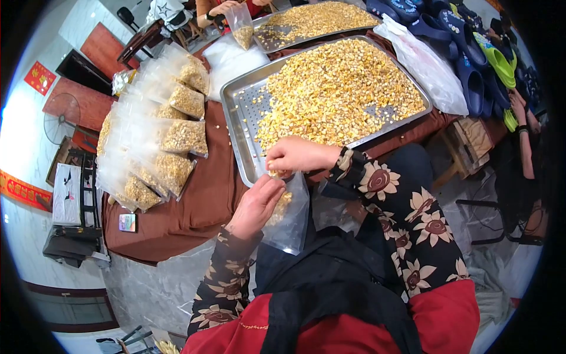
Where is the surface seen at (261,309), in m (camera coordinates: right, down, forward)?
(-0.024, 0.233, 0.235)

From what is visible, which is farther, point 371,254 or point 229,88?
point 229,88

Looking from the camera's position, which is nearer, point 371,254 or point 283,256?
point 371,254

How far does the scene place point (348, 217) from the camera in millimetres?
1010

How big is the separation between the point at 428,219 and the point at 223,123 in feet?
1.961

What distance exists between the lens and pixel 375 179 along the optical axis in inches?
9.83

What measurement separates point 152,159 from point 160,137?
7.7 cm

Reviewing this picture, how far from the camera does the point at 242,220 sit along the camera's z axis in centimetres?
30.4

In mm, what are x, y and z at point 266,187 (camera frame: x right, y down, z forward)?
(-15, 31, 309)

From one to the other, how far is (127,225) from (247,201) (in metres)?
0.695

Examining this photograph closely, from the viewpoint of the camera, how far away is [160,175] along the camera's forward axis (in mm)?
486

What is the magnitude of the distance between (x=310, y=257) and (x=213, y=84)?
2.190 feet

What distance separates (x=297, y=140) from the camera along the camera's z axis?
0.292m

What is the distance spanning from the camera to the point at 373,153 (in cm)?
40.3

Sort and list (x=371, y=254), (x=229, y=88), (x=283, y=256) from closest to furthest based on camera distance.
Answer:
(x=371, y=254) → (x=283, y=256) → (x=229, y=88)

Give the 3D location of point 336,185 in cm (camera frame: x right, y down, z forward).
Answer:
(10.0, 2.7, 28.7)

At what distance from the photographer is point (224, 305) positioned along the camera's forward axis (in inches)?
10.57

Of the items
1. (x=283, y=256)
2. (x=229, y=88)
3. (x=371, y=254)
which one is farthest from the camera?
(x=229, y=88)

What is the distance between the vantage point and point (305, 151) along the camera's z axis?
0.276 metres

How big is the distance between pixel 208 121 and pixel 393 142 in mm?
586

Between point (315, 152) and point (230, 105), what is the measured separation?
15.50 inches

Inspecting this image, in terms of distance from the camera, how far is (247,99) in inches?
22.46

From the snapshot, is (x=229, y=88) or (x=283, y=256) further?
(x=229, y=88)
